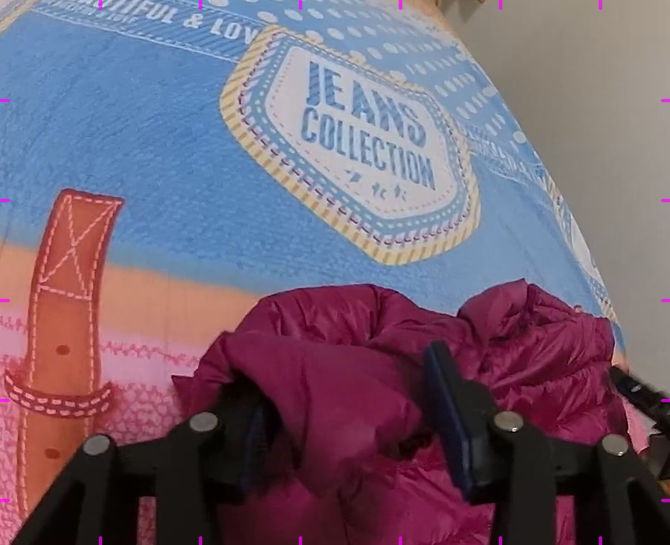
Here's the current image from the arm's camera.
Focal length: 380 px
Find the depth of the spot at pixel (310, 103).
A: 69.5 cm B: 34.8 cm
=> B
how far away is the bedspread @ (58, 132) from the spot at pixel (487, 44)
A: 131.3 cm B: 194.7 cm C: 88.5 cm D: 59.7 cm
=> B
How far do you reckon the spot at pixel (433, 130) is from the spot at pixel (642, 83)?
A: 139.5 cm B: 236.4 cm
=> A
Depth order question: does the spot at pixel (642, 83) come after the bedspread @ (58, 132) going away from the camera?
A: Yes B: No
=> A
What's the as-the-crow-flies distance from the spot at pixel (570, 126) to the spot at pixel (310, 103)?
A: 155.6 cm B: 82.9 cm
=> A
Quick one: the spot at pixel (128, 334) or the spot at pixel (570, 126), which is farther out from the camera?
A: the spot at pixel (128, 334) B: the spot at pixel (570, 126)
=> B
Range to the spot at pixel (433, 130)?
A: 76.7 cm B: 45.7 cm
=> B
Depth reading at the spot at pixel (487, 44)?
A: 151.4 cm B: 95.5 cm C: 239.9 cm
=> A
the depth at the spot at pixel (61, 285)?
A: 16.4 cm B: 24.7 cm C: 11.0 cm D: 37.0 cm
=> A
